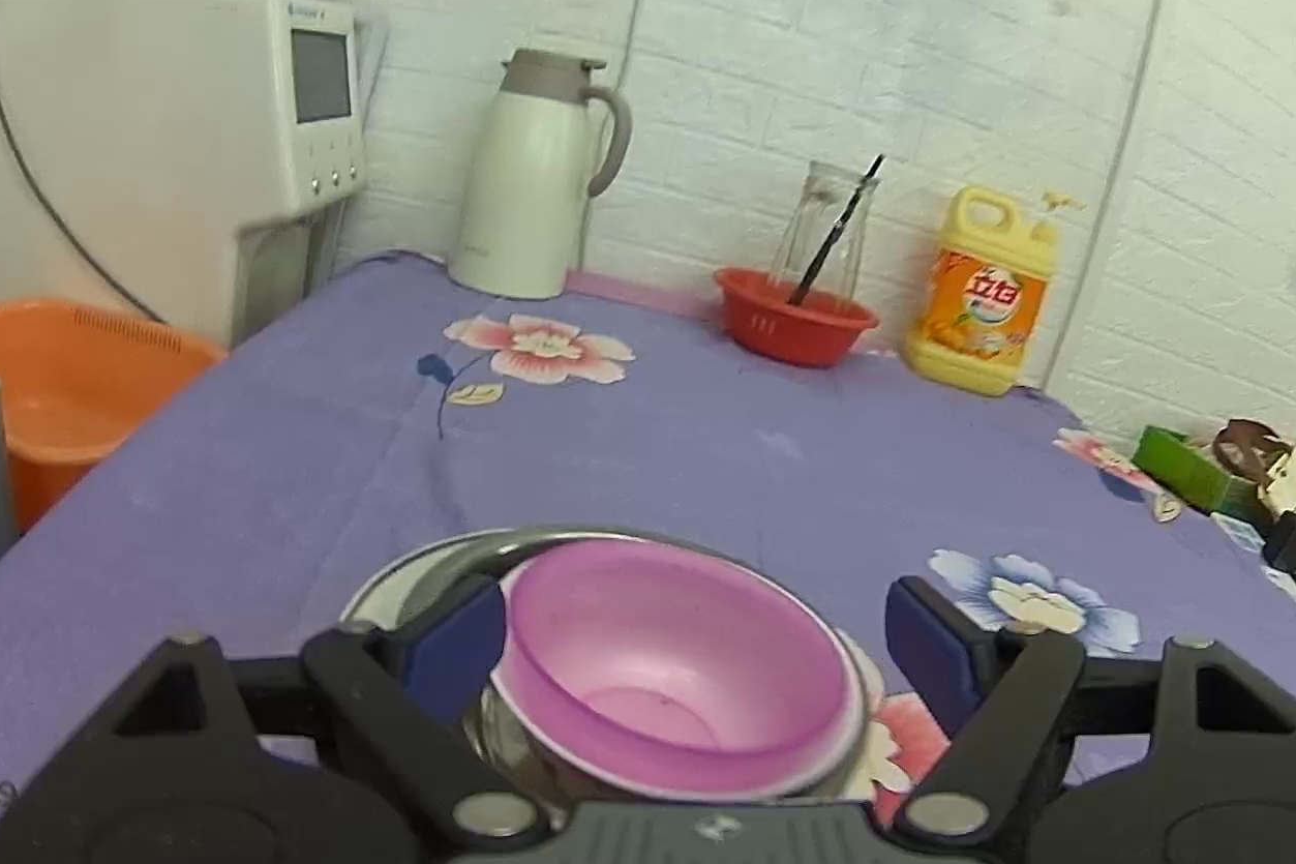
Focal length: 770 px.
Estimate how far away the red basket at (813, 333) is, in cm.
80.3
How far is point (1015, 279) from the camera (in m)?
0.867
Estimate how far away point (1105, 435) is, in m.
1.105
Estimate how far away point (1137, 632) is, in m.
0.433
